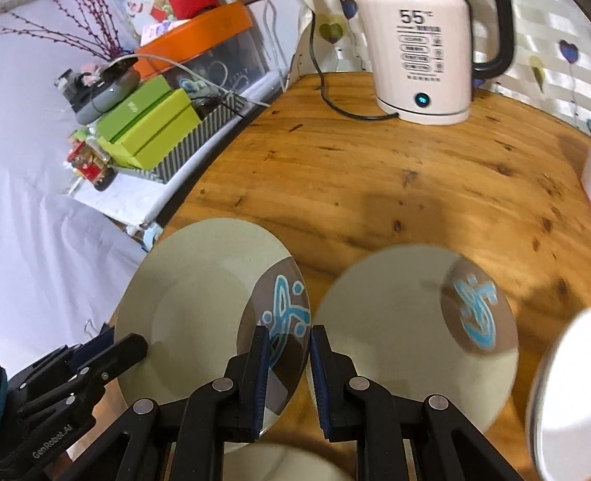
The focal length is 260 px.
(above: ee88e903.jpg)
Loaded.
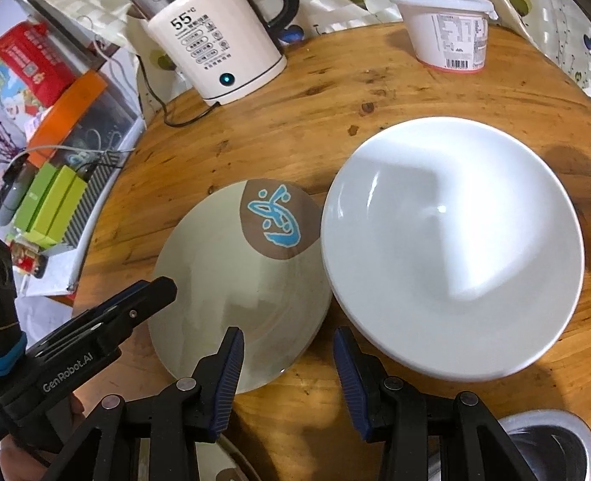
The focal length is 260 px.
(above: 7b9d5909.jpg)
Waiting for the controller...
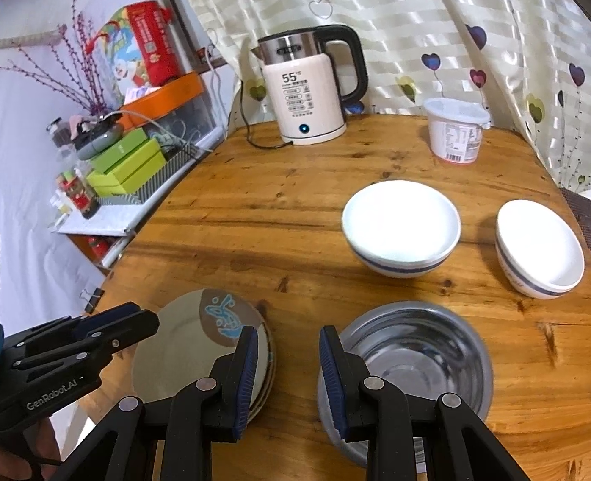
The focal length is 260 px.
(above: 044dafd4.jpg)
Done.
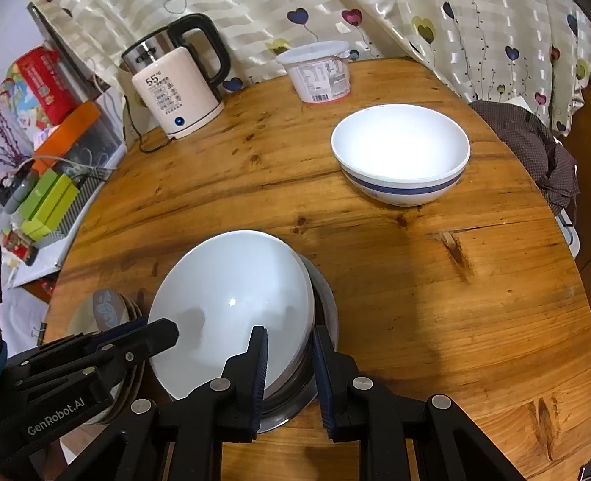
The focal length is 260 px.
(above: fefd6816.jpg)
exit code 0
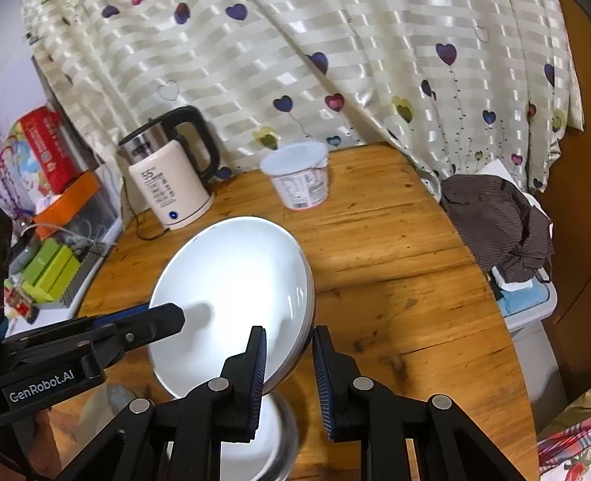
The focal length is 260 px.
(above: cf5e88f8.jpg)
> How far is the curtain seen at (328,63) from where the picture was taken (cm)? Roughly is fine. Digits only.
45
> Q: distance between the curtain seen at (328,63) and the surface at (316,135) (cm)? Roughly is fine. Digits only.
21
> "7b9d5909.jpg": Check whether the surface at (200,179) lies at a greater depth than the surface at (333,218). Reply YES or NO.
YES
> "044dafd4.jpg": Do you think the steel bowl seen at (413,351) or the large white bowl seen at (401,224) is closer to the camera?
steel bowl
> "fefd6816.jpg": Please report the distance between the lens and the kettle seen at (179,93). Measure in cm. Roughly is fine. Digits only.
41
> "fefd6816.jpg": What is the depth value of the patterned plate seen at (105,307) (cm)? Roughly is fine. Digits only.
22
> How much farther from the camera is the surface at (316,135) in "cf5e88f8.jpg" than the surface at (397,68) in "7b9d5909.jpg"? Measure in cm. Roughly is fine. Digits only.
40
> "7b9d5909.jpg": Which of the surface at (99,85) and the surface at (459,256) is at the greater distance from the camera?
surface at (99,85)
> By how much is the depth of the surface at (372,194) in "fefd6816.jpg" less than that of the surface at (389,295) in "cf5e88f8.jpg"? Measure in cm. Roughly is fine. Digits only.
10
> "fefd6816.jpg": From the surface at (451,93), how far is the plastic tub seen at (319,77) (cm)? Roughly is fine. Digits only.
21
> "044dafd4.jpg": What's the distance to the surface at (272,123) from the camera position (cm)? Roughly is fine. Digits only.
66
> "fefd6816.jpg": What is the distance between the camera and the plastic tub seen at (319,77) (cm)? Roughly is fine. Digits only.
33
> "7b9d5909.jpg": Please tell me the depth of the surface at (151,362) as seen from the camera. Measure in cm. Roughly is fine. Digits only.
18
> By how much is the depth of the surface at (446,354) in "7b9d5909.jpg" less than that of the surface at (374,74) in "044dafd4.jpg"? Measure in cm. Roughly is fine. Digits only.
42
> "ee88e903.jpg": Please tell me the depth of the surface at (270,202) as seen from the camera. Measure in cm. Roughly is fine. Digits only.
28
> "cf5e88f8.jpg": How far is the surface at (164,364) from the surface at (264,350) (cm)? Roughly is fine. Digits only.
7
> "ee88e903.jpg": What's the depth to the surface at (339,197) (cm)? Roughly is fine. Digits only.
25
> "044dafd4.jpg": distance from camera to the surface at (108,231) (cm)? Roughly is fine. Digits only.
51
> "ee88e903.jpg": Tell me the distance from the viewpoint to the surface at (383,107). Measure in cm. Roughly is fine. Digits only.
32
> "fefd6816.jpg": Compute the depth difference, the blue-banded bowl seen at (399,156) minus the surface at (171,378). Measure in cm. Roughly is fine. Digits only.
9
